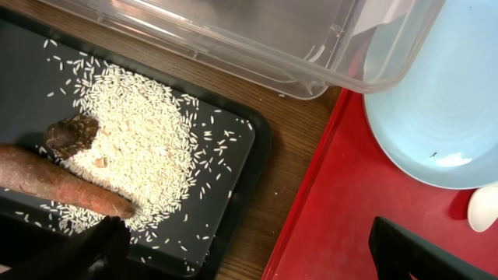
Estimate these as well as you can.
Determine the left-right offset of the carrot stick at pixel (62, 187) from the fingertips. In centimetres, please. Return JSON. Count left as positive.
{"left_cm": 15.3}
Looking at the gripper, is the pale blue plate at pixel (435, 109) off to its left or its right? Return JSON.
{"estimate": "right"}
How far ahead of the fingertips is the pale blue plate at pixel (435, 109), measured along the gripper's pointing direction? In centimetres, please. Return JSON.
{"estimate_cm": 14.5}
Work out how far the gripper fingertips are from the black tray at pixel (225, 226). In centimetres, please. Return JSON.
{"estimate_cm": 14.8}
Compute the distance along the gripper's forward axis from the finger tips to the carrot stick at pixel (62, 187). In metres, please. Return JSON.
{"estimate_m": 0.097}
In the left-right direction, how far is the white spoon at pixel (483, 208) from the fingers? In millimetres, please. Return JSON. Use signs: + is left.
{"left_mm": -218}
